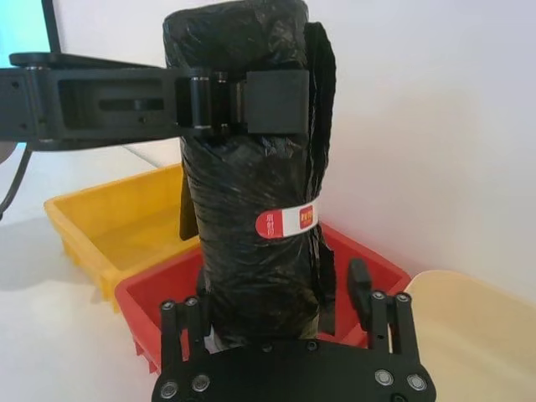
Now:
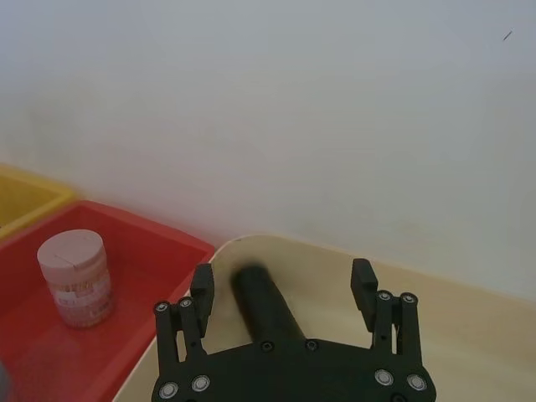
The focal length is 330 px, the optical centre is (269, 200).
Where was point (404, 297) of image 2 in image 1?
on the gripper
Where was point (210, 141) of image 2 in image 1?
[422, 179]
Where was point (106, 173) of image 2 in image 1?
hidden
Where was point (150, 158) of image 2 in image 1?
[356, 184]
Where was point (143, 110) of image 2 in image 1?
[365, 144]
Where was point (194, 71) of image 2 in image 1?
[427, 119]
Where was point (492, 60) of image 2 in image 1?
out of view
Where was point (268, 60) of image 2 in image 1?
[510, 118]
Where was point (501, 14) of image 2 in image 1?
out of view
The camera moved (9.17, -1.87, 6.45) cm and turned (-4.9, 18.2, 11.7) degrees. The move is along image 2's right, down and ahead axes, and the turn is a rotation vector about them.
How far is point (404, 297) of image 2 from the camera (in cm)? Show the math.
Same point in image 1: it moves with the camera, so can't triangulate
Depth by eye ≈ 14.9 cm
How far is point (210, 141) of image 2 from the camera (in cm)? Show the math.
Same point in image 1: (422, 179)
Lens distortion: small
With the camera's turn undone = (422, 179) rotated by (4.9, -18.2, -11.7) degrees = (300, 135)
Parallax in x = 300 - 210 = 90 px
Pixels from centre = 300 - 269 = 31 px
Depth = (focal length × move right - pixels from centre × move ahead) / parallax = (330 × 9.17 - 31 × 6.45) / 90 = (3026.1 - 199.95) / 90 = 2826.15 / 90 = 31.4 cm
